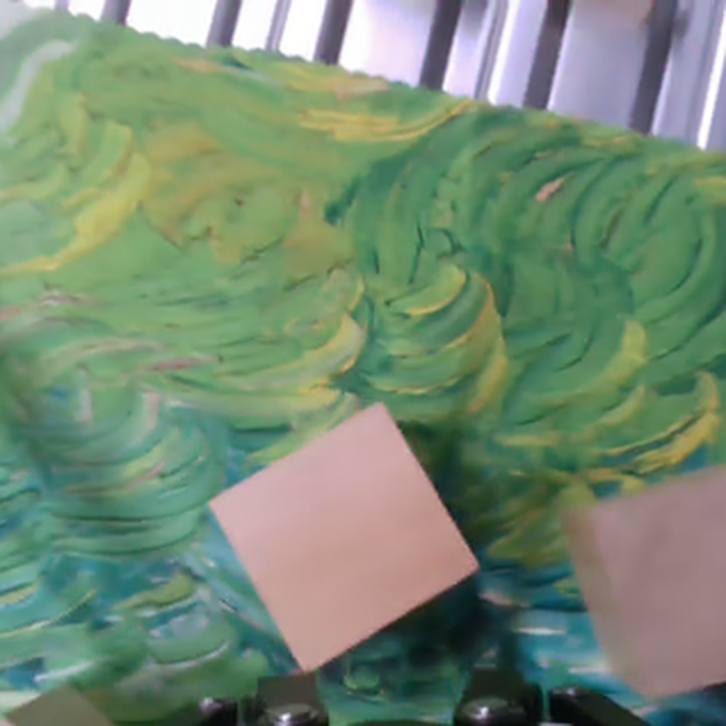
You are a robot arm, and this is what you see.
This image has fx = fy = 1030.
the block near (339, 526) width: 6cm.
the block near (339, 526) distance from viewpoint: 30cm.
